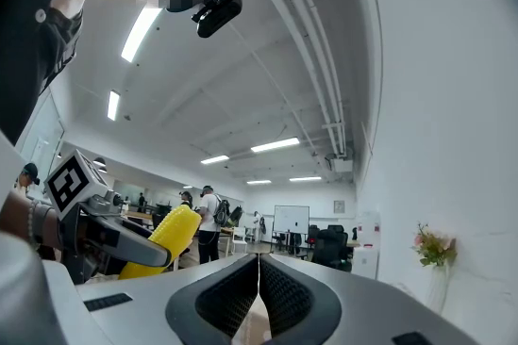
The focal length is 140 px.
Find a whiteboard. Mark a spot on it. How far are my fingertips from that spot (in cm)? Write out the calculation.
Where the fingertips would meet: at (255, 247), depth: about 10.7 cm
Whiteboard: at (289, 218), depth: about 456.4 cm
Forward = object depth - fingertip depth = 456.4 - 10.7 = 445.7 cm
Right of the fingertips: about 82.0 cm
Down from the fingertips: about 119.5 cm
Straight-line distance = sqrt(forward^2 + right^2 + down^2) = sqrt(445.7^2 + 82.0^2 + 119.5^2) = 468.7 cm
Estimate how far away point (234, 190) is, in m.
5.943
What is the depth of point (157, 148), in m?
4.666
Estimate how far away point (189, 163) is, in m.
5.490
